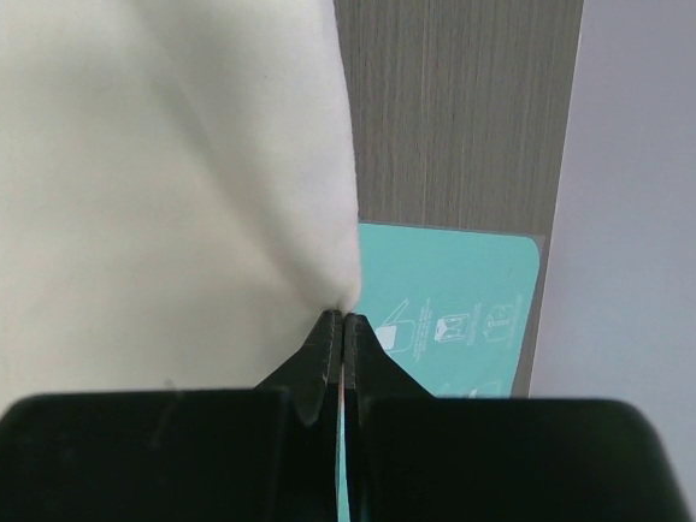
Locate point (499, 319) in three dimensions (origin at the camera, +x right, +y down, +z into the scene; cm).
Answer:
(14.6, 5.7, 45.4)

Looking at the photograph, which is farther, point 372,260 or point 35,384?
point 372,260

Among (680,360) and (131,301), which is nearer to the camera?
(131,301)

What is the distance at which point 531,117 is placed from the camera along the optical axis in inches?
16.34

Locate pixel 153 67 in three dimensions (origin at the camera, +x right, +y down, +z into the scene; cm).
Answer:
(-6.5, -6.5, 15.9)

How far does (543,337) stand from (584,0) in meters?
0.334

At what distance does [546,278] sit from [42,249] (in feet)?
1.520

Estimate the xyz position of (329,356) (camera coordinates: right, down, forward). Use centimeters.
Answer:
(-0.4, 2.1, 10.3)

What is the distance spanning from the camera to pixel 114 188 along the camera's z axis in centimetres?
16.8

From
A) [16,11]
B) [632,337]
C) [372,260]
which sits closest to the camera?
[16,11]

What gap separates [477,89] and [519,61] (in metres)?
0.058

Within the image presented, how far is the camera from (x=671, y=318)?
0.409 m

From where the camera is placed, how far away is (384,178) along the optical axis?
32.2cm

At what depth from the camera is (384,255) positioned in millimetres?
337

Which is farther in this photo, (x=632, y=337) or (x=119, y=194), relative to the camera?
(x=632, y=337)

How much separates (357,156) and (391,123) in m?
0.036

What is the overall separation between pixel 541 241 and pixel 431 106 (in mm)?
212

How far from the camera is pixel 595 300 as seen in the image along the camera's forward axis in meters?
0.462

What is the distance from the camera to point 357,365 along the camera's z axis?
0.322 ft

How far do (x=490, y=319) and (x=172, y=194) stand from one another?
34.7cm

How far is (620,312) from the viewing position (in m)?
0.444

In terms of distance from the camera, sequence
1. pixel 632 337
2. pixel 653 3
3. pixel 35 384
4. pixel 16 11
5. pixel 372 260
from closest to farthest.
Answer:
pixel 16 11 < pixel 35 384 < pixel 372 260 < pixel 653 3 < pixel 632 337

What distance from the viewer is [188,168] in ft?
0.550
